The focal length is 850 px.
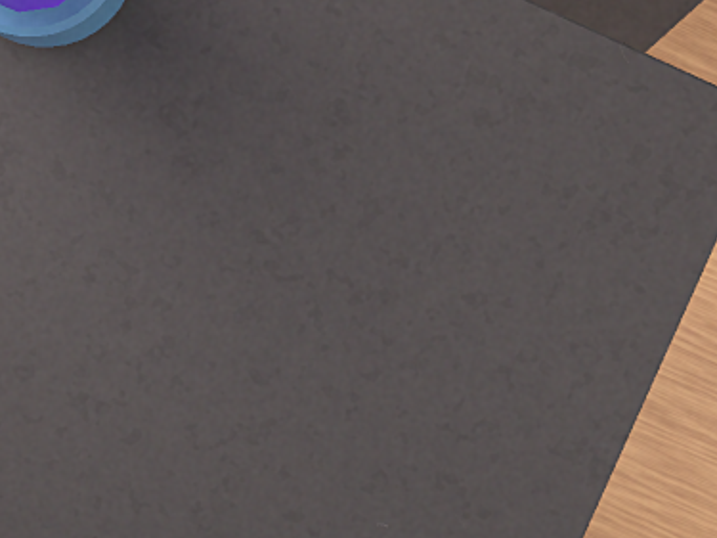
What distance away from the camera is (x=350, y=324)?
421 mm

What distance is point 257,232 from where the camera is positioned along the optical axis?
1.390 feet

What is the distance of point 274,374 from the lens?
0.422 m

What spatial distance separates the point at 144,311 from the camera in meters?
0.425

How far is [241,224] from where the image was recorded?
42.4 cm

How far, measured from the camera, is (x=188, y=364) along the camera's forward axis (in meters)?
0.424

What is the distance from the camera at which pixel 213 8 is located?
1.400ft

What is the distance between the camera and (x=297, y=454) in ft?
1.381
